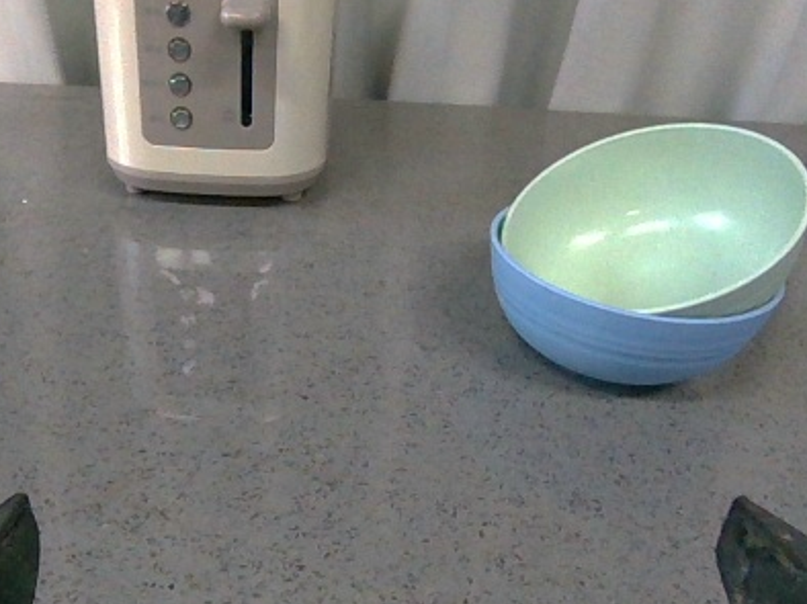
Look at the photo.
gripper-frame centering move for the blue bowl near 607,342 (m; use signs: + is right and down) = 0.13, 0.11
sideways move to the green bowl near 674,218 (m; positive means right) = 0.19
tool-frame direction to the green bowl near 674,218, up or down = down
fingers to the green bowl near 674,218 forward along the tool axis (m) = 0.33
